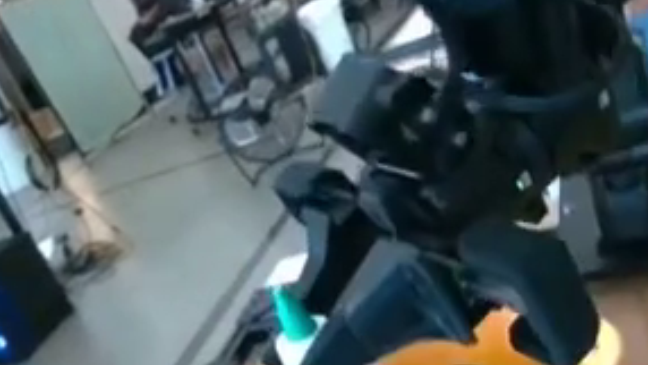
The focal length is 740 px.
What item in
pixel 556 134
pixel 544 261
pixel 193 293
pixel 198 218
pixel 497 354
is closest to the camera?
pixel 544 261

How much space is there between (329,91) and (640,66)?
0.280 metres

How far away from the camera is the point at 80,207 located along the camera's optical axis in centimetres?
464.6

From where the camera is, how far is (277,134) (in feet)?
15.586

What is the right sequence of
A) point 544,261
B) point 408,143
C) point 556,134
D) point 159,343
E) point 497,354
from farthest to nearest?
1. point 159,343
2. point 497,354
3. point 556,134
4. point 408,143
5. point 544,261

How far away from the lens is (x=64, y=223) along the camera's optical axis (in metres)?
4.554

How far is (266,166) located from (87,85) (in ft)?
5.979

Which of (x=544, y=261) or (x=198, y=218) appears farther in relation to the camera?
(x=198, y=218)

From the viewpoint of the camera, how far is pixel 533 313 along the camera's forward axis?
0.269m

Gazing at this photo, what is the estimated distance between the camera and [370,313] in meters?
0.308

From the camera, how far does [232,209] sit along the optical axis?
4170 millimetres

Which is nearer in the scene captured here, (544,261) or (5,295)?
(544,261)

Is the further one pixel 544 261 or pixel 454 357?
pixel 454 357

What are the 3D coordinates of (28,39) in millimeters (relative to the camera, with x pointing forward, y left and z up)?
(5436, 2172, 1034)

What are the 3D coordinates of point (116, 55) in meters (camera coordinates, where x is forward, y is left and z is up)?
(5.672, 1.585, 0.951)

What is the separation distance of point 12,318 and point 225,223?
1207 millimetres

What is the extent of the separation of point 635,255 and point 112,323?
3.076 m

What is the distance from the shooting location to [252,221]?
384.8cm

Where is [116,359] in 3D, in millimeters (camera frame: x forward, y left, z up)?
(2933, 858, -729)

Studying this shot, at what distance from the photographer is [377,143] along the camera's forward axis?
0.996 ft

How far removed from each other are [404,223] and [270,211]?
3.628 metres

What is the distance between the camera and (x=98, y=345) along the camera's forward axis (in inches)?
123.38

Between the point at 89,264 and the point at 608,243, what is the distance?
405.0 centimetres
